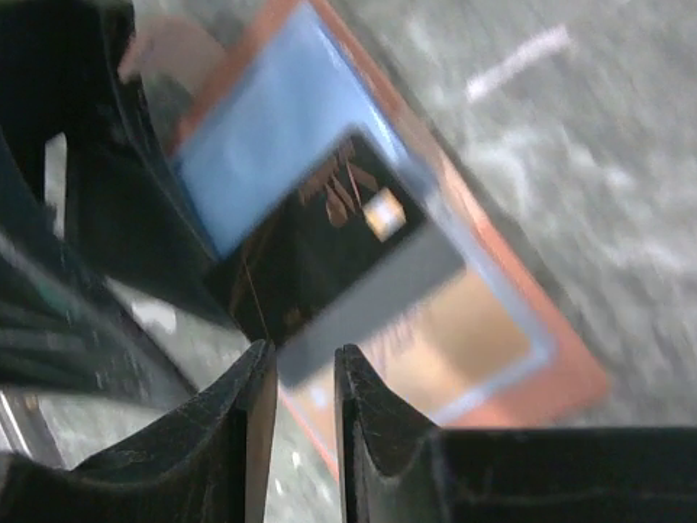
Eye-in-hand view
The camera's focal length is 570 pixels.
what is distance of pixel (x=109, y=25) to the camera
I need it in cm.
Around 17.7 centimeters.
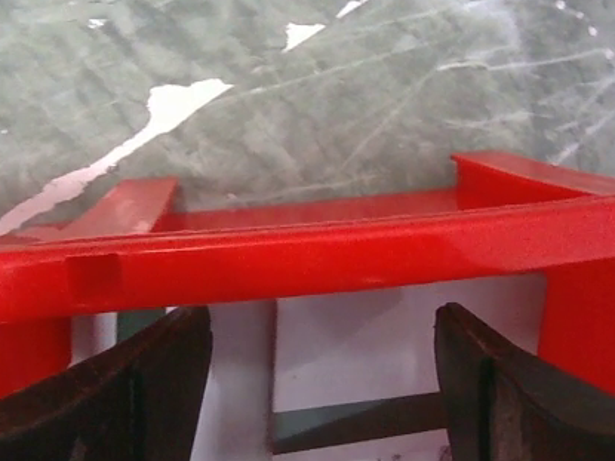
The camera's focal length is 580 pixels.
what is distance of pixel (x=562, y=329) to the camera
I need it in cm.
Around 16.3 centimeters.
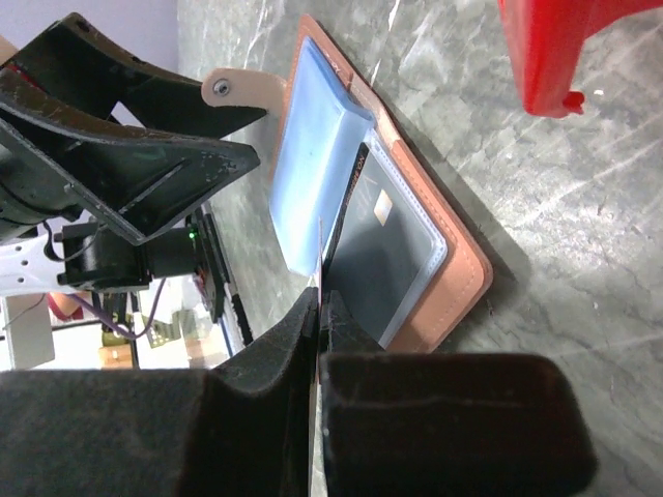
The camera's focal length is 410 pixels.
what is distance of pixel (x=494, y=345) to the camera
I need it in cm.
Around 11.8 centimeters.
